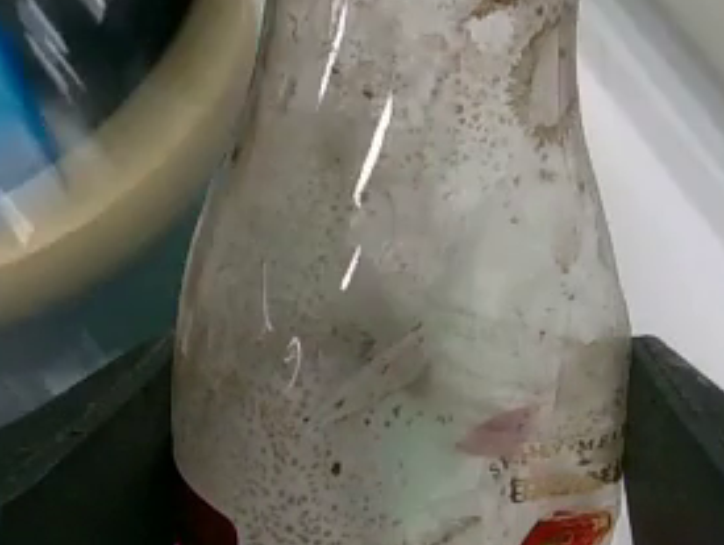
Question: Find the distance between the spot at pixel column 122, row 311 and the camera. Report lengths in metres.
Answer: 0.363

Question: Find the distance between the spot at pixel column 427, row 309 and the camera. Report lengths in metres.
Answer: 0.106

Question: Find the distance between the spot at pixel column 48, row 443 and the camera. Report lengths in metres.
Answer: 0.104

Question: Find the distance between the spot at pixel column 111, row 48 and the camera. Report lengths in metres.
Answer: 0.355

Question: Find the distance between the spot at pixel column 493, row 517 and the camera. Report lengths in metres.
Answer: 0.114

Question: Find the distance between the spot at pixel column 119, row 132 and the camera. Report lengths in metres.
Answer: 0.298

